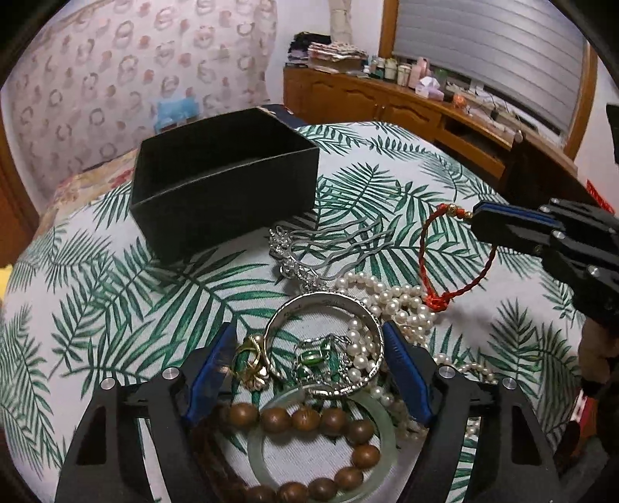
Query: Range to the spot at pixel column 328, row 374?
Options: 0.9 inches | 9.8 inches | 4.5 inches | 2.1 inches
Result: 4.5 inches
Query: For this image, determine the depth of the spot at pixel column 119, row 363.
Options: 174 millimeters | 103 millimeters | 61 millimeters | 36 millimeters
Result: 103 millimeters
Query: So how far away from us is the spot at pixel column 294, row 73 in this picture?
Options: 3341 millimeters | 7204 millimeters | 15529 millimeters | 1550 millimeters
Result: 1550 millimeters
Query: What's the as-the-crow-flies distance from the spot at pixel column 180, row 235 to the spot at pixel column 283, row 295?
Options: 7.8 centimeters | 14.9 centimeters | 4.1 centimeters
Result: 7.8 centimeters
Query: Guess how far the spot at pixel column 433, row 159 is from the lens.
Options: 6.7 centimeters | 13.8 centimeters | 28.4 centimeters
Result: 28.4 centimeters
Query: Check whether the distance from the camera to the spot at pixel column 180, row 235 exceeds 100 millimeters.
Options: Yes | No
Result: Yes
